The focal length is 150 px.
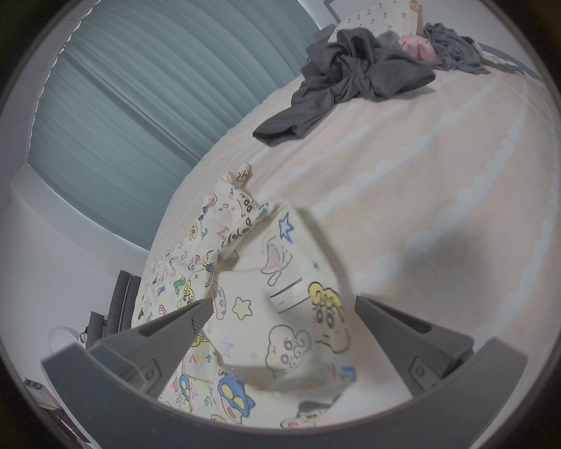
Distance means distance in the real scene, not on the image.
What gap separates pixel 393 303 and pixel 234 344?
0.144 metres

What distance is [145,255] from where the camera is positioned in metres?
1.773

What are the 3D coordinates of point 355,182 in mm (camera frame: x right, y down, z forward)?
(75, -42, 138)

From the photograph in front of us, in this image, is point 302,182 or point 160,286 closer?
point 302,182

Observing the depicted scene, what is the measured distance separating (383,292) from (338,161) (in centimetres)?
14.5

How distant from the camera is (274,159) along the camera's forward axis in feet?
0.838

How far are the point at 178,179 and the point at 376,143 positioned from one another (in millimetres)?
1721

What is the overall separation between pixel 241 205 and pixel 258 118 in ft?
1.859

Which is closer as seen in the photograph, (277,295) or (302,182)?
(277,295)

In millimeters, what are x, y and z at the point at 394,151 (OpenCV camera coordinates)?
(120, -77, 125)

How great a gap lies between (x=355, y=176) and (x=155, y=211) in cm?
211.1

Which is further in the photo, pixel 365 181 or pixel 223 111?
pixel 223 111

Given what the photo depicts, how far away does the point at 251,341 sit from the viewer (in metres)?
0.114

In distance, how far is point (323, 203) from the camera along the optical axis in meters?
0.149

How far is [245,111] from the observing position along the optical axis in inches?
43.49

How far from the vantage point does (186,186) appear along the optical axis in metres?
0.828

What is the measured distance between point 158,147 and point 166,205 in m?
0.678

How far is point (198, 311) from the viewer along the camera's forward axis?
72 mm

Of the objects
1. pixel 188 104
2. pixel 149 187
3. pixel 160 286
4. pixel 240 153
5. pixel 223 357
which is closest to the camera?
pixel 223 357

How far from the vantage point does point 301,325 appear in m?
0.098

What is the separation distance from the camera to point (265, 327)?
114 mm

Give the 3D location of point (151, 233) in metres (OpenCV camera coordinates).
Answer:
(-1.784, 0.118, 1.691)

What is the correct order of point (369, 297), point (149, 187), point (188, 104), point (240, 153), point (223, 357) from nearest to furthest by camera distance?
point (369, 297)
point (223, 357)
point (240, 153)
point (188, 104)
point (149, 187)
